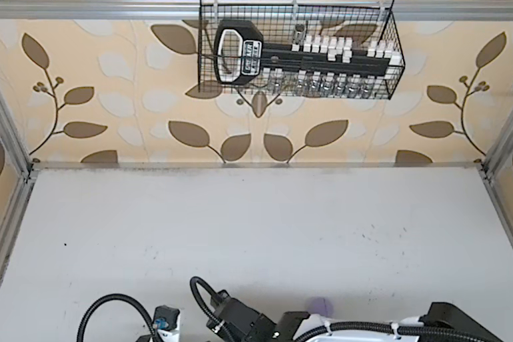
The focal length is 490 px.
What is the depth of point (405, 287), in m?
1.013
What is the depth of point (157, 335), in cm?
69.2
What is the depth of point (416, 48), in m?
1.003
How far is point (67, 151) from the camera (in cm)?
123.3
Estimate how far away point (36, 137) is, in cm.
120.8
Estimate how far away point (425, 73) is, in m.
1.057
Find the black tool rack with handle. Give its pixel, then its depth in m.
(241, 54), 0.847 m
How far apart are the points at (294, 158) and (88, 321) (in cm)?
71.5
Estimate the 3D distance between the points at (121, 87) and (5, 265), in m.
0.467
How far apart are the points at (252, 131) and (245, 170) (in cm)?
10.2
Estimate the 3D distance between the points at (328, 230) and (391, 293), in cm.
20.0
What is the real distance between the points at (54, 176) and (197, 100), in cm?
41.2
